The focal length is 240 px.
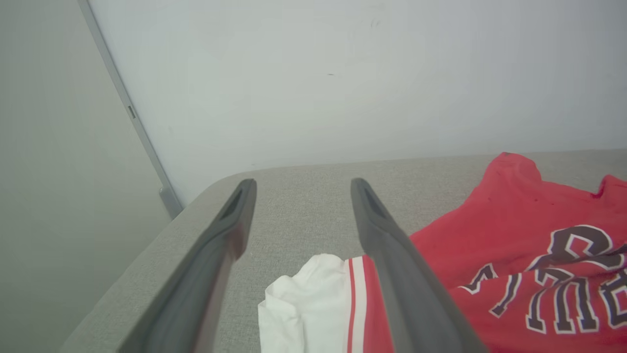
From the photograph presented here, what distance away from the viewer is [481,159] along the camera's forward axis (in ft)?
1.374

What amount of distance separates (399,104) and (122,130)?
0.774 metres

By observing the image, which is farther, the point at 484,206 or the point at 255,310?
the point at 484,206

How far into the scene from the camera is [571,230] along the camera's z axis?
21.0cm

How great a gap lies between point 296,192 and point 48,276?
0.578 meters

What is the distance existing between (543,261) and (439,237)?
0.289 feet

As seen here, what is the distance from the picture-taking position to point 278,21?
0.545m

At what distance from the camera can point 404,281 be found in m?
0.062

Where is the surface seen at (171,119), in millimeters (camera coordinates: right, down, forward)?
(-430, -149, 724)

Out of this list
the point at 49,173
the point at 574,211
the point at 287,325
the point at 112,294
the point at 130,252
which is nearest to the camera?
the point at 287,325

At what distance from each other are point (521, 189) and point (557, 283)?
0.142m

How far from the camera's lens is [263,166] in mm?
745

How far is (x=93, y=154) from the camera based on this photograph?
0.596 metres

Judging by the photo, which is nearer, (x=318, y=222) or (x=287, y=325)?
(x=287, y=325)

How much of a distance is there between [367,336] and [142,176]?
80.8cm

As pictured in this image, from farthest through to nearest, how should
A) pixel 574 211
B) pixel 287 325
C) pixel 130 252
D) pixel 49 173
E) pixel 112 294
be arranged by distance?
pixel 130 252
pixel 49 173
pixel 112 294
pixel 574 211
pixel 287 325

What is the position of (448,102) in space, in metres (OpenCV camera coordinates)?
(0.325, -0.156, 0.559)

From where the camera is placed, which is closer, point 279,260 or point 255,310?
point 255,310

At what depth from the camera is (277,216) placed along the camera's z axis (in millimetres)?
361

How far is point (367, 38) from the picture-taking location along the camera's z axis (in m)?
0.529

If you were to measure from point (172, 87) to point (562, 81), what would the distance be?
96.4 centimetres

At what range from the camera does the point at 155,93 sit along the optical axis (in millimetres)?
688

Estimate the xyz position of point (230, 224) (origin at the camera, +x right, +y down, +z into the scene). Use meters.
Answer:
(-0.027, 0.019, 0.080)
